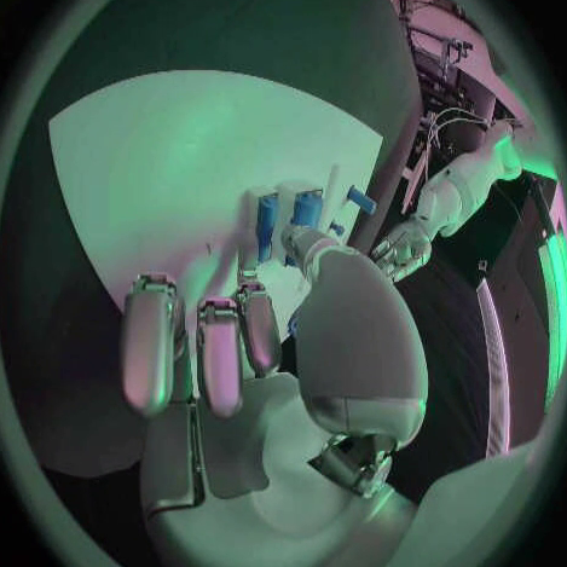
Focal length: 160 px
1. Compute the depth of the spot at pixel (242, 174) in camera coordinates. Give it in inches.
4.1 inches
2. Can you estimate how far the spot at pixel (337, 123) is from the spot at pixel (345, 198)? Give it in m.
0.102 meters
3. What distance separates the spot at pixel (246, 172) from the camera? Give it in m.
0.104 meters
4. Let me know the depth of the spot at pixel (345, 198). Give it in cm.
22.7 centimeters
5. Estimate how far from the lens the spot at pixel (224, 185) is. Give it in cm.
9.8 centimeters
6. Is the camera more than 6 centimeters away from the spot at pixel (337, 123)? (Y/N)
Y
